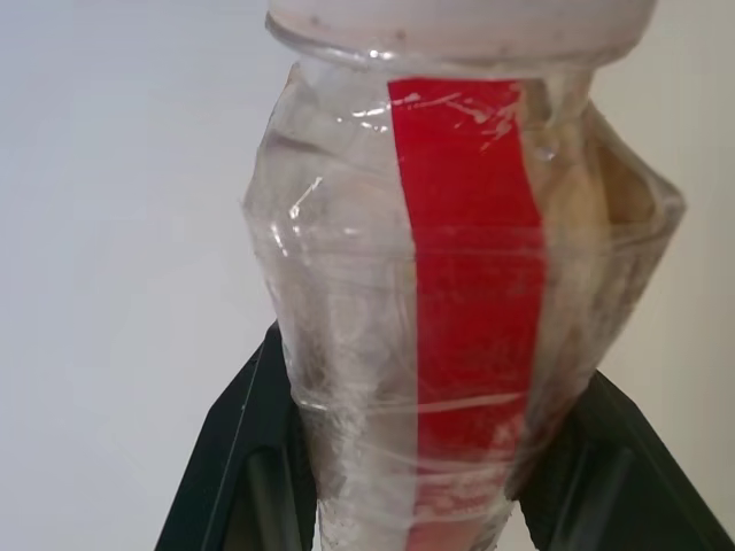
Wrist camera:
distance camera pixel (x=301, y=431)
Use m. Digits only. 0.066
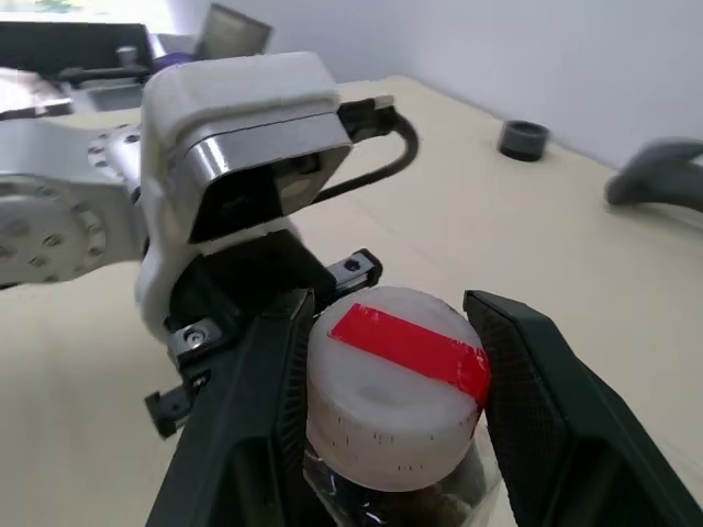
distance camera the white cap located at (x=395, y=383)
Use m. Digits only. 0.081
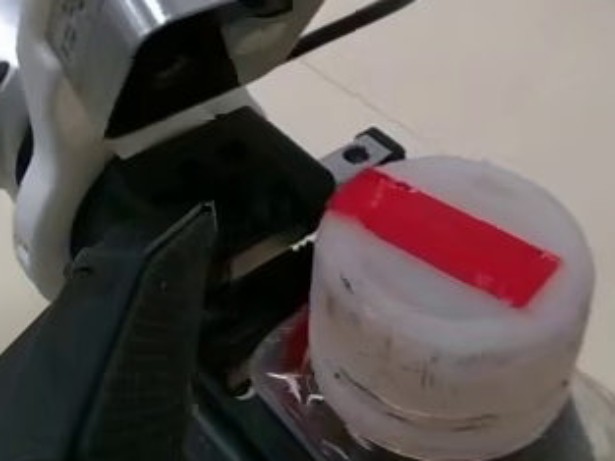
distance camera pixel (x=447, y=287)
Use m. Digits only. 0.099
